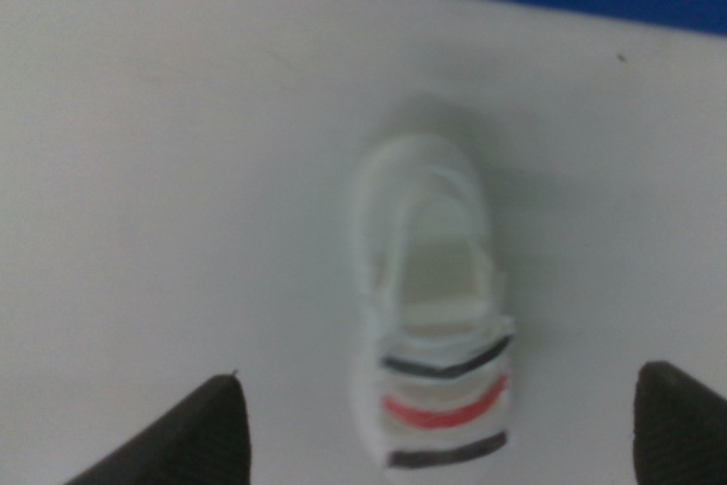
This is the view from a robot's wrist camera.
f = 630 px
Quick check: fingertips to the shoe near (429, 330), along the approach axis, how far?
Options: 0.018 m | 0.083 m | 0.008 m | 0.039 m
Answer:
0.083 m
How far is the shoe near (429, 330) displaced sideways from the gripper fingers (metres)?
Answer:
left: 0.002 m
